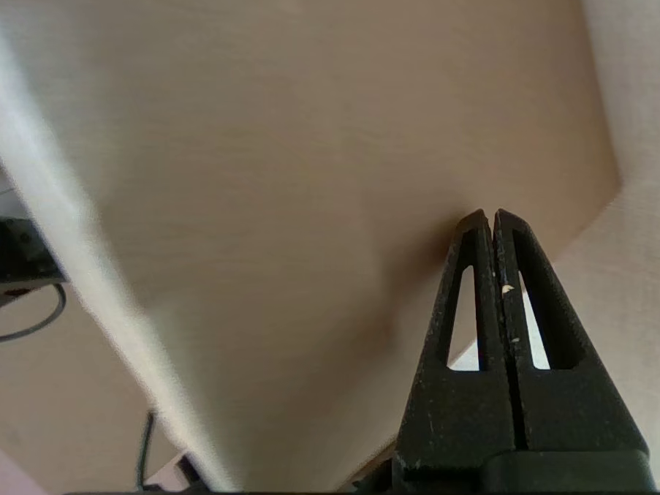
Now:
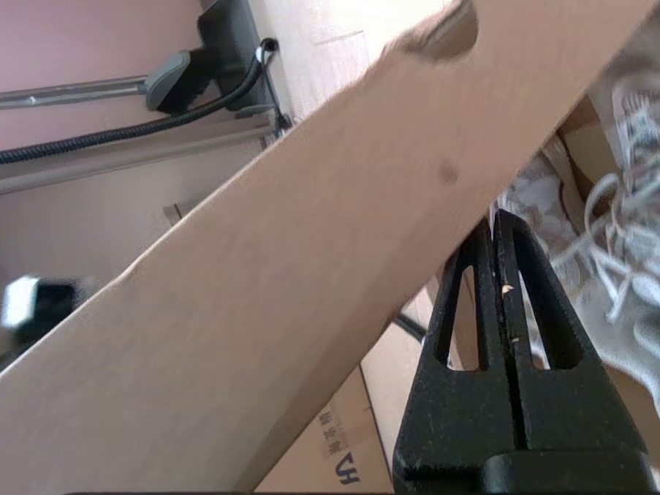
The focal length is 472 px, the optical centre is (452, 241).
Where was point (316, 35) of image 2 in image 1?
out of view
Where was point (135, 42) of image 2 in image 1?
out of view
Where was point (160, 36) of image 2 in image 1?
out of view
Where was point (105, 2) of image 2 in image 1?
out of view
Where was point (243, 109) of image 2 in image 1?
out of view
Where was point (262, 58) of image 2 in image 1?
out of view
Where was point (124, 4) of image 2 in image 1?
out of view
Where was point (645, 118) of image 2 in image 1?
out of view
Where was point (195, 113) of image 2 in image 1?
out of view
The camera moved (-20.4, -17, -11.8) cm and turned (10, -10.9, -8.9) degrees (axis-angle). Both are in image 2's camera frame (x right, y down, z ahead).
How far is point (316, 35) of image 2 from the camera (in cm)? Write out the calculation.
In image 1: out of view, so can't triangulate
Estimated depth: about 73.3 cm
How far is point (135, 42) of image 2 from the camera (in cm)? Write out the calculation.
In image 1: out of view, so can't triangulate
Estimated depth: about 103.0 cm
